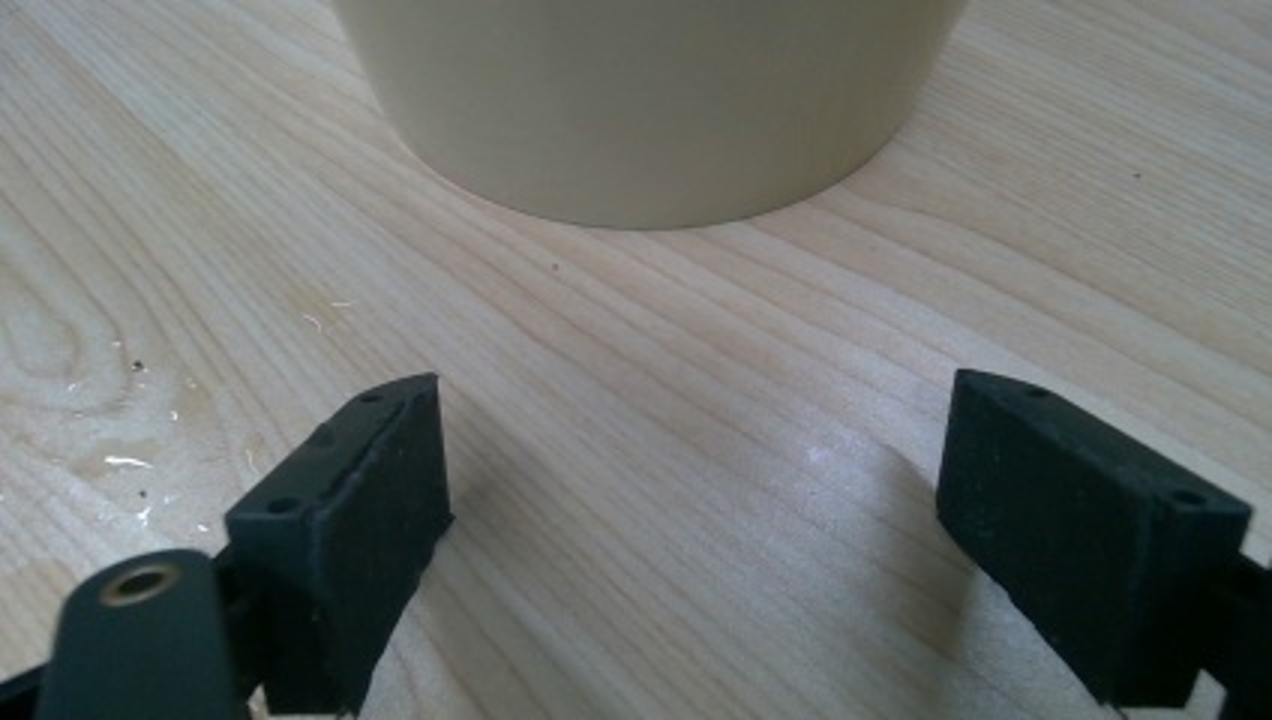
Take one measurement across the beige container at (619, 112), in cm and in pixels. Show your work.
Actual size ≈ 10.5 cm
Edge pixels: (388, 114), (904, 114)
Apparent size = 904 - 388 = 516 px
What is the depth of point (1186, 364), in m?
0.11
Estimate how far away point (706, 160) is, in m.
0.12
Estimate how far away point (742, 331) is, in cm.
11.8
